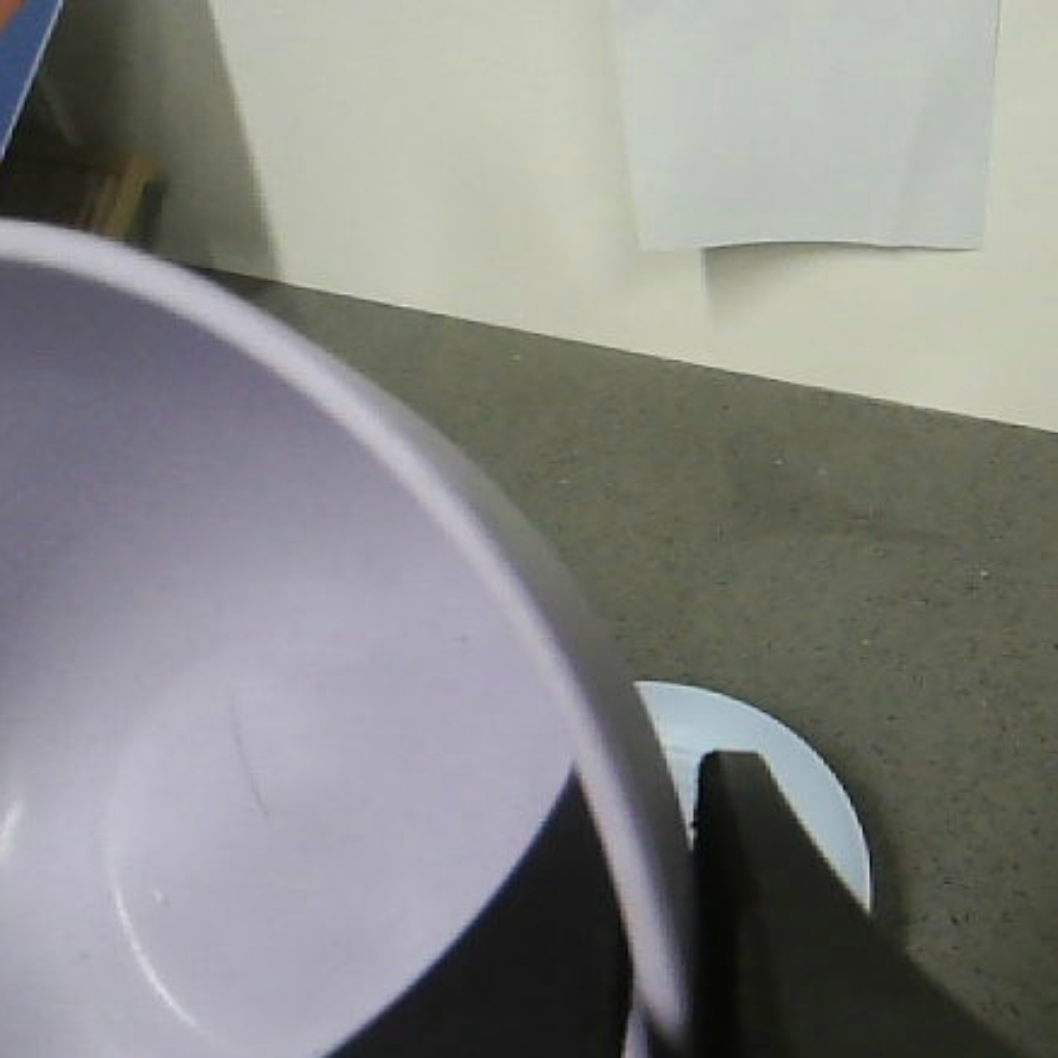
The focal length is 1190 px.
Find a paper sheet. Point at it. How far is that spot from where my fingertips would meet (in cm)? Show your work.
Where the fingertips would meet: pixel (675, 837), depth ≈ 12.0 cm
Paper sheet: pixel (783, 119), depth ≈ 67.5 cm
Forward = object depth − fingertip depth = 67.5 − 12.0 = 55.5 cm
Right of the fingertips ≈ 6.1 cm
Down from the fingertips ≈ -26.8 cm
Straight-line distance = √(forward² + right² + down²) = √(55.5² + 6.1² + (-26.8)²) = 61.9 cm
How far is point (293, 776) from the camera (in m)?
0.153
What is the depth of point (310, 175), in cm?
95.3
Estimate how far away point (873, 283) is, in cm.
74.5
